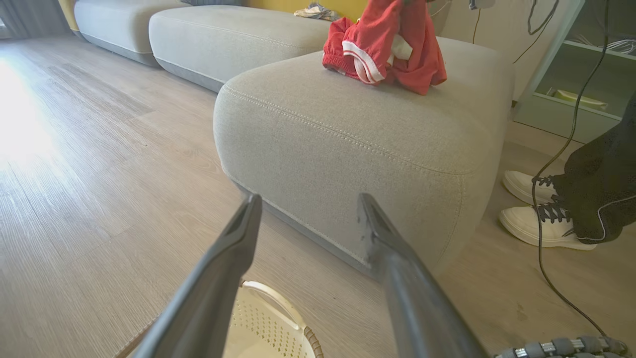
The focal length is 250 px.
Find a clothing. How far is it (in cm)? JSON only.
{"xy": [387, 45], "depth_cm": 39.0}
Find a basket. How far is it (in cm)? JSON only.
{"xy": [270, 317], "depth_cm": 38.0}
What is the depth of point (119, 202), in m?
0.68
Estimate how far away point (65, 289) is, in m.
0.48
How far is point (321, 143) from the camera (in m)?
0.40
